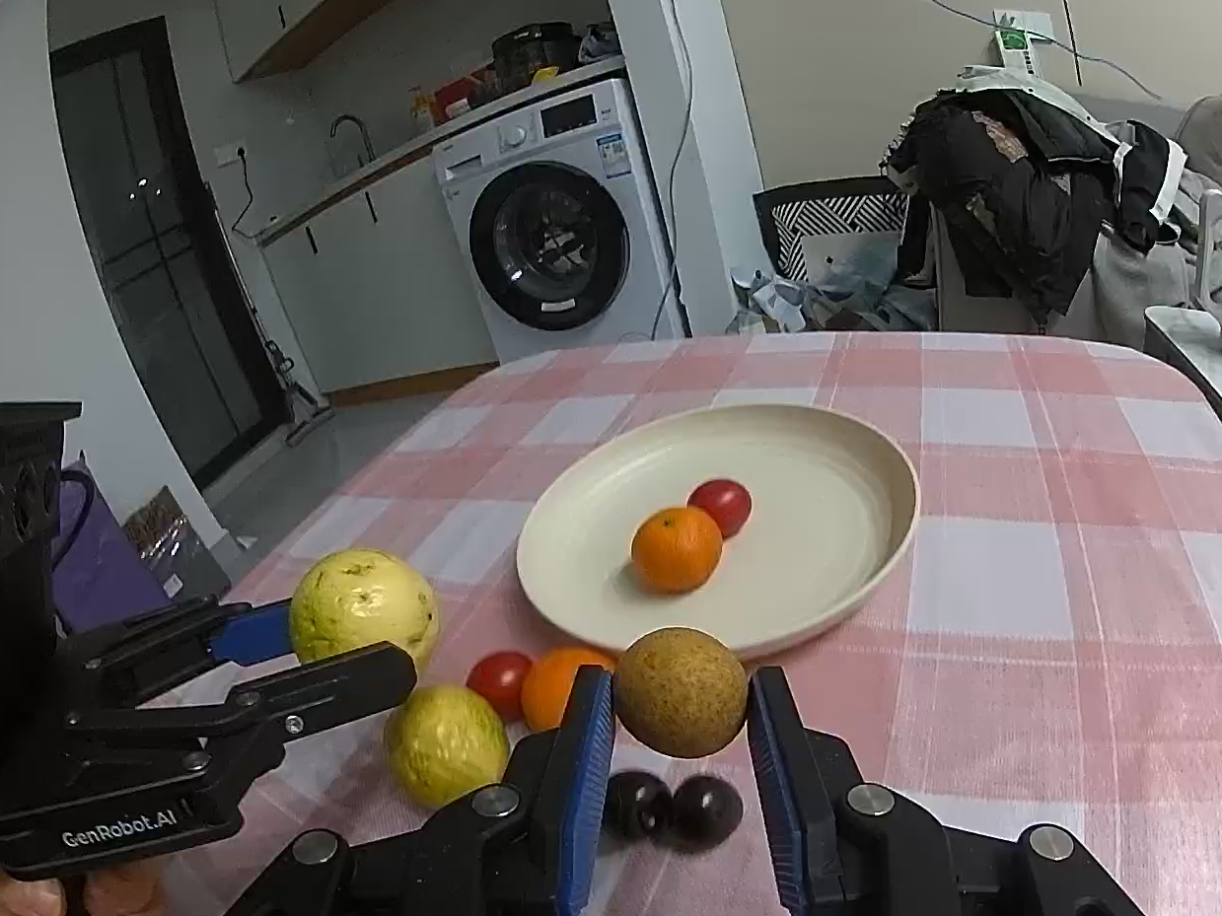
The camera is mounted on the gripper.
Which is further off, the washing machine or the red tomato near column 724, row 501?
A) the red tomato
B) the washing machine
B)

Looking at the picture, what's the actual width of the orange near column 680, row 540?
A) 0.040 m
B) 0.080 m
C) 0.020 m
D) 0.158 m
A)

